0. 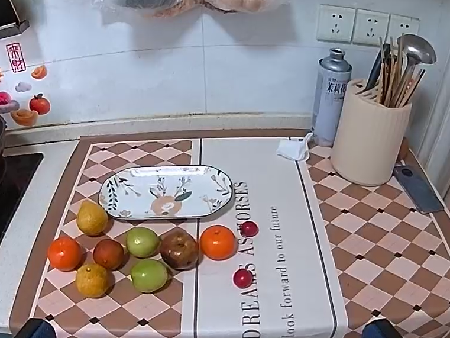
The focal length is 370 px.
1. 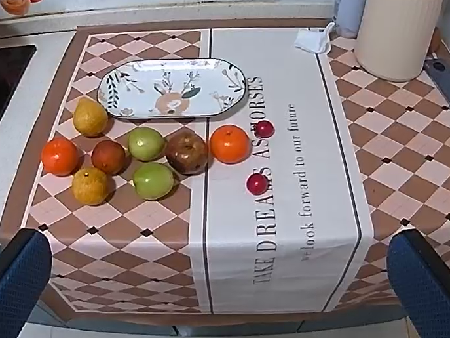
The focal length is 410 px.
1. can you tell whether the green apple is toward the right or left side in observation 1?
left
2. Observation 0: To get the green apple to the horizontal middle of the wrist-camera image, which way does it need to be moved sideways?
right
